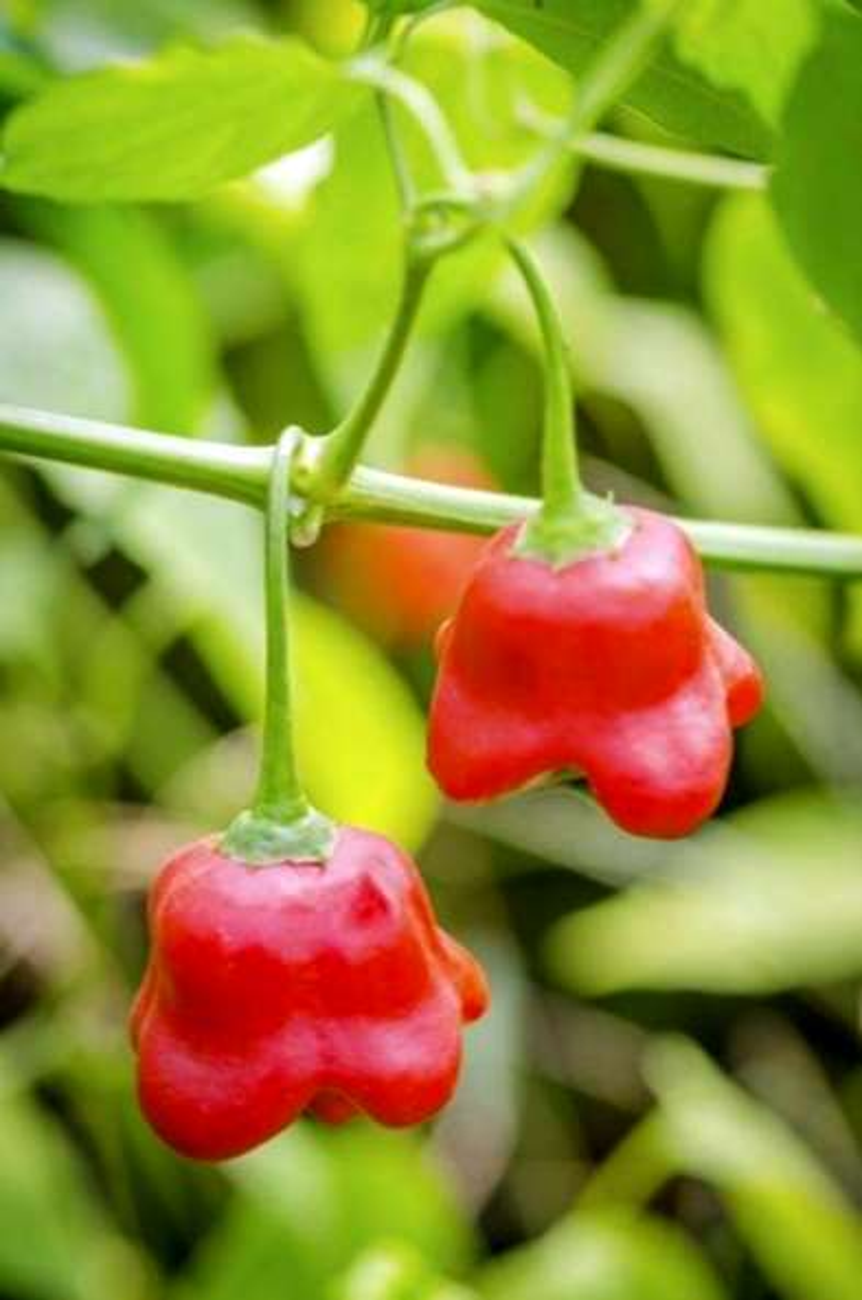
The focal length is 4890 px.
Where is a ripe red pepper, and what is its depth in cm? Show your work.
Location: (295, 994)
Opposite edges: (137, 1038), (466, 954)
Apparent size = sqrt((466 - 137)**2 + (1038 - 954)**2) = 340 px
Physical size ~ 4.1 cm
Depth = focal length * physical size / apparent size = 4890 * 4.1 / 340 = 59.0 cm
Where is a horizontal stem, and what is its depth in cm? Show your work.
Location: (670, 163)
Opposite edges: (571, 145), (766, 180)
Apparent size = sqrt((766 - 571)**2 + (180 - 145)**2) = 198 px
Physical size ~ 3.1 cm
Depth = focal length * physical size / apparent size = 4890 * 3.1 / 198 = 76.6 cm
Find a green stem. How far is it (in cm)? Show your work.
Location: (279, 772)
Opposite edges: (279, 439), (279, 860)
Apparent size = 860 - 439 = 421 px
Physical size ~ 5.1 cm
Depth = focal length * physical size / apparent size = 4890 * 5.1 / 421 = 59.2 cm
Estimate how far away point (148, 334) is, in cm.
79.7
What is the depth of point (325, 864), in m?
0.592
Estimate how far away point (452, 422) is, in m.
1.076
